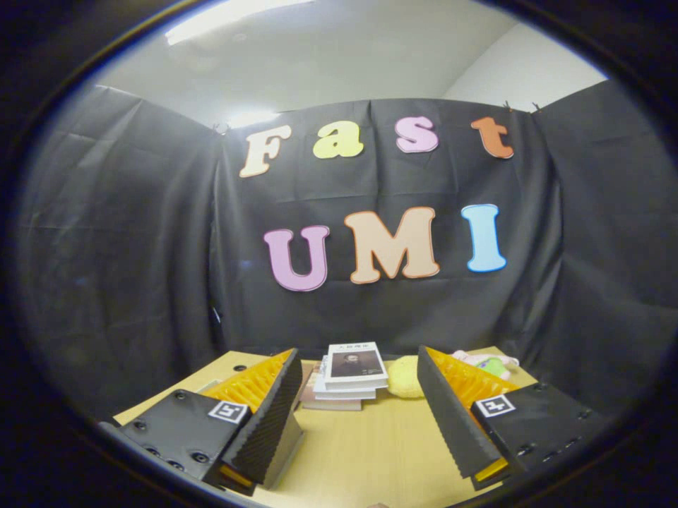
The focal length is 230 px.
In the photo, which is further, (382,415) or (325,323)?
(325,323)

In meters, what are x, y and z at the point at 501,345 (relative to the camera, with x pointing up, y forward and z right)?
(-0.476, 0.785, 0.728)

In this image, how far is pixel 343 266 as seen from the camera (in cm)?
99.7

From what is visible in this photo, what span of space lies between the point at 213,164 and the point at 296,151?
559 millimetres

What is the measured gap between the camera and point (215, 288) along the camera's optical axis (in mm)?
1077

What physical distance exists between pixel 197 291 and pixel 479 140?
1629 mm

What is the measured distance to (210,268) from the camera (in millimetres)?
1084

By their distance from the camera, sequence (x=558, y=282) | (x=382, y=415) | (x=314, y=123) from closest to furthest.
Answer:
1. (x=382, y=415)
2. (x=558, y=282)
3. (x=314, y=123)

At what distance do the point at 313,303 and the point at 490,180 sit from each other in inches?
41.58

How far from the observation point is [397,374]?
1.799 ft

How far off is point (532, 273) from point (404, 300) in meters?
0.628

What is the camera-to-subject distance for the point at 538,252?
763mm

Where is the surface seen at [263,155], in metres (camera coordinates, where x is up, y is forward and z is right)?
(0.620, 1.125, -0.424)

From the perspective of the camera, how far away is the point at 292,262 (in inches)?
41.36

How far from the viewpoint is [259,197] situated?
1.104m

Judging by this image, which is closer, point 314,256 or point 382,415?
point 382,415

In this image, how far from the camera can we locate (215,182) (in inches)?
45.03

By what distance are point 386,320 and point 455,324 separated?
1.004 ft

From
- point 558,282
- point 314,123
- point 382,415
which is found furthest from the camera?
point 314,123

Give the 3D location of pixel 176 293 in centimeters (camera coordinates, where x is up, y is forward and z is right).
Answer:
(-19.4, 84.9, -74.6)

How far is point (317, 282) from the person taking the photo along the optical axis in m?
1.021

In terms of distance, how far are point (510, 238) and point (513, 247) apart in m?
0.046
